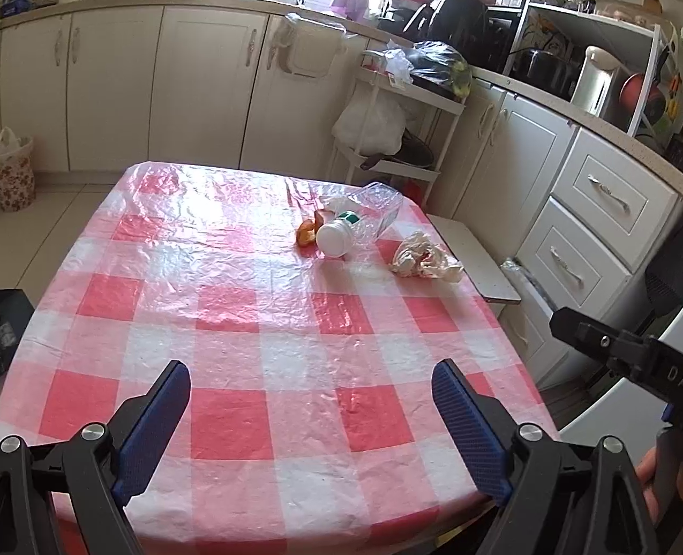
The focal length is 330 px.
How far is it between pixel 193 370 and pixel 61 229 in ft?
3.470

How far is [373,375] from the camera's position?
0.276 m

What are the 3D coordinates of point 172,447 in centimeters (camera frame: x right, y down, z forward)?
(-10.6, 11.0, 17.2)

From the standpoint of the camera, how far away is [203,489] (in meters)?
0.158

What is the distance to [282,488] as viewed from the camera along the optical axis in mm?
177

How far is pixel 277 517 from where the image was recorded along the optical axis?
0.523ft

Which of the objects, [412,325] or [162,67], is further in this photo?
[162,67]

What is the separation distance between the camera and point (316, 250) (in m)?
0.396

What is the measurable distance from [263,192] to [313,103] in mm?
793

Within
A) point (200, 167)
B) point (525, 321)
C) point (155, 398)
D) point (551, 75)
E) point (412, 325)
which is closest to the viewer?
point (155, 398)

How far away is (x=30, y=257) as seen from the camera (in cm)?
68.7

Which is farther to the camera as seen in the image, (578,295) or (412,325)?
(578,295)

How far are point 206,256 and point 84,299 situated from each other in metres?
0.136

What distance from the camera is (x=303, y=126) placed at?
1135 mm

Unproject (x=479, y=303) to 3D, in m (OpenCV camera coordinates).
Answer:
(0.183, 0.034, 0.410)

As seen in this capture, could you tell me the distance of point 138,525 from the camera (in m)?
0.121

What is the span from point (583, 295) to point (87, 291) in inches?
36.94
